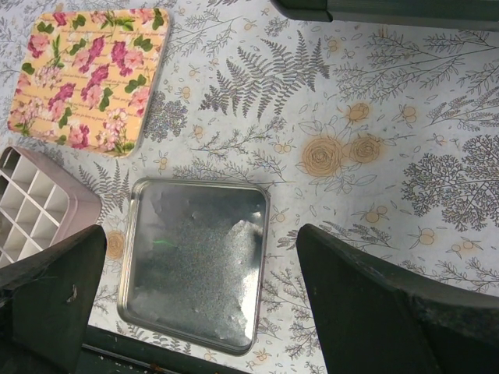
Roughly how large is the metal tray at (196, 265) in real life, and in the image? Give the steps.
Real span: about 19.1 cm
Opposite edges: (184, 340), (202, 180)
Span in the image = sqrt((202 - 184)^2 + (340 - 180)^2) = 161 px
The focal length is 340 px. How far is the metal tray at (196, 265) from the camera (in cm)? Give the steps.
Distance from the camera = focal length * real span / span in the image = 340 * 19.1 / 161 = 40.3 cm
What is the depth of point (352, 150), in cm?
33.8
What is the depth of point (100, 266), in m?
0.14
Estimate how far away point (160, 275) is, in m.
0.42
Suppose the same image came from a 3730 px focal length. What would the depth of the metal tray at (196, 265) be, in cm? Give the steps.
Distance from the camera = focal length * real span / span in the image = 3730 * 19.1 / 161 = 442.5 cm
